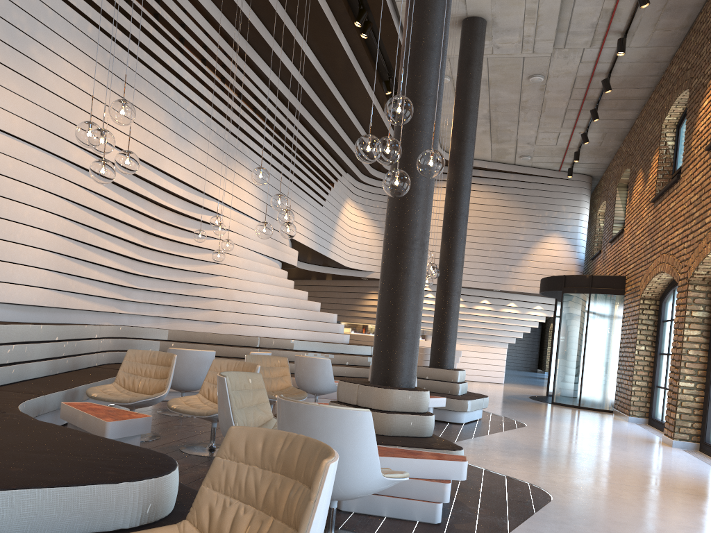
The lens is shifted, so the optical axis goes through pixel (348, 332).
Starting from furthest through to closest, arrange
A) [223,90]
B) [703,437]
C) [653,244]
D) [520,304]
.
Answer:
[520,304], [653,244], [223,90], [703,437]

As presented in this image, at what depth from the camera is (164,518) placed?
2208 millimetres

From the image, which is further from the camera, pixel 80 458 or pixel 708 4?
pixel 708 4

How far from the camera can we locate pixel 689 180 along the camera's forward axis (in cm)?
852

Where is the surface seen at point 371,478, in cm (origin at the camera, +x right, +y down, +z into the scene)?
(11, 70, 293)

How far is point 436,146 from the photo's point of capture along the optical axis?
4.97 meters

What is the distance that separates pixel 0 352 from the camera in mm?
5109

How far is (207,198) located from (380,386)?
17.1 feet

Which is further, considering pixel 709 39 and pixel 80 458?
pixel 709 39

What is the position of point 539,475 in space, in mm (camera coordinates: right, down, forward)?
(1701, 1272, 5440)

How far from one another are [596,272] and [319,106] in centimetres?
894

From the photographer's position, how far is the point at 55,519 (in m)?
1.89

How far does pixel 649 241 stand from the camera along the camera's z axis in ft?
34.7

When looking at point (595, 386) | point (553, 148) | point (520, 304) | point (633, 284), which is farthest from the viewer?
point (520, 304)

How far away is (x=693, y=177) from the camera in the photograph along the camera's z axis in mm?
8334

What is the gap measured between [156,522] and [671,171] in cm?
1089

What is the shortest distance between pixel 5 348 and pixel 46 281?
976mm

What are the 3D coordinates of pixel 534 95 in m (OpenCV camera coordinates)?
(3.68, -4.70, 12.13)

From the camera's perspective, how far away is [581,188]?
1706cm

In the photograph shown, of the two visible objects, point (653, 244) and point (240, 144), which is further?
point (653, 244)

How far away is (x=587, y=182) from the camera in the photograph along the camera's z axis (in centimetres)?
1713

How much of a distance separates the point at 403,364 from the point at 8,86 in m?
4.06

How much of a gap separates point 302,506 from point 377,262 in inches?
614
